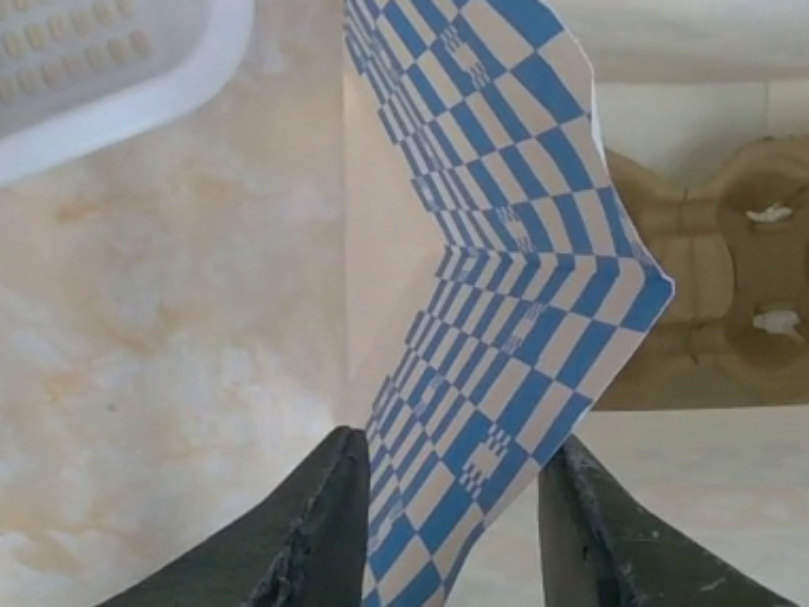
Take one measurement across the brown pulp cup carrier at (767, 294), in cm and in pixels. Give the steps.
True size: about 10.6 cm
Edge pixels: (762, 142), (772, 401)
Size in the image = sqrt((772 - 762)^2 + (401 - 142)^2) = 259 px
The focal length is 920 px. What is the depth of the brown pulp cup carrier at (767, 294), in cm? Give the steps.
Depth = focal length * true size / size in the image = 920 * 10.6 / 259 = 37.7 cm
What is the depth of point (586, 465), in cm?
12.4
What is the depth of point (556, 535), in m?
0.12
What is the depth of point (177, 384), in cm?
38.9
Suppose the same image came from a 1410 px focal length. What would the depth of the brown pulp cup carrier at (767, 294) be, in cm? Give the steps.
Depth = focal length * true size / size in the image = 1410 * 10.6 / 259 = 57.7 cm
